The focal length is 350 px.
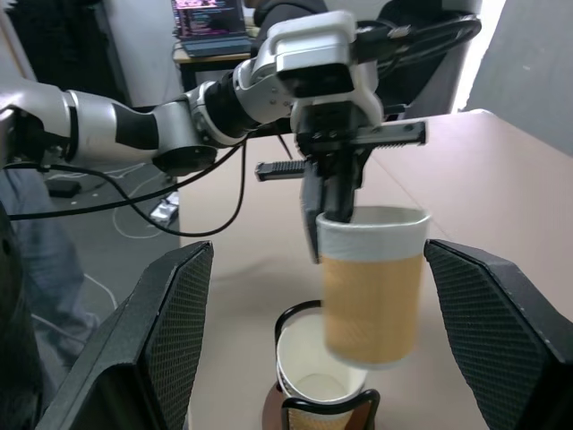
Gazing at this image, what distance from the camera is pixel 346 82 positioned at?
0.676 ft

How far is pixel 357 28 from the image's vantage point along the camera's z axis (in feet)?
0.711

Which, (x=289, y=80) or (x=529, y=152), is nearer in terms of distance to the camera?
(x=289, y=80)

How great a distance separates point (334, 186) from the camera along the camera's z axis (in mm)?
233

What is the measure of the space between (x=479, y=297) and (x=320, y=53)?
0.532 feet

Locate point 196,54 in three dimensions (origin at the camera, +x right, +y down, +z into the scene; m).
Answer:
(-0.301, -0.578, 1.247)

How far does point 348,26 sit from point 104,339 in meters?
0.198

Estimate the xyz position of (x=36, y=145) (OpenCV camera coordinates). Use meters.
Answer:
(-0.201, -0.060, 0.288)

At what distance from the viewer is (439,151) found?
0.731 metres

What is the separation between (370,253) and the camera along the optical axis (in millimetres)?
197

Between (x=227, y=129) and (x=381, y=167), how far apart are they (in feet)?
1.341

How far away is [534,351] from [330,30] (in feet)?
0.616

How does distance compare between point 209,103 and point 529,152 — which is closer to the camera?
point 209,103

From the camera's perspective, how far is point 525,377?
6.3 centimetres

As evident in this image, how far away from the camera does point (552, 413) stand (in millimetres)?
61

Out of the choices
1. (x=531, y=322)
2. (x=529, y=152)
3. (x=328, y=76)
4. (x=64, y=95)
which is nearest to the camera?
(x=531, y=322)

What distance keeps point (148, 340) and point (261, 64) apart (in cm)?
27.1

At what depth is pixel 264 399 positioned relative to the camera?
34.1cm

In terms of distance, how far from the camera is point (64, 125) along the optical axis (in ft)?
0.983

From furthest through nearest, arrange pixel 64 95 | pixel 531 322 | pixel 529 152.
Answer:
pixel 529 152, pixel 64 95, pixel 531 322

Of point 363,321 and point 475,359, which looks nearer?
point 475,359

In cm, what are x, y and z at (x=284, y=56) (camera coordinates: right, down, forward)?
(0.1, -9.3, 20.4)

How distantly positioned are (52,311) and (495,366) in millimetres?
1095
